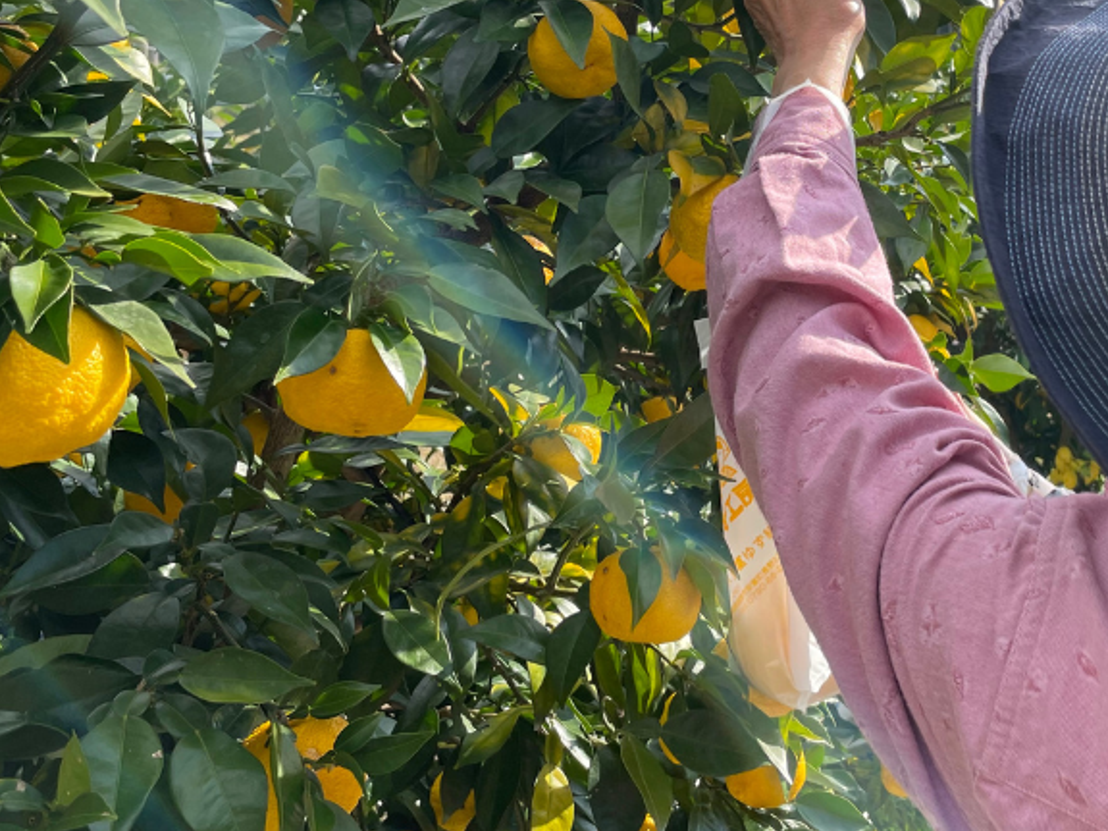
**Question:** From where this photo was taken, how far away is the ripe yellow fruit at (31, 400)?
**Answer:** 784 mm or so.

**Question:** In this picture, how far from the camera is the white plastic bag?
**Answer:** The camera is 1059 mm from the white plastic bag.

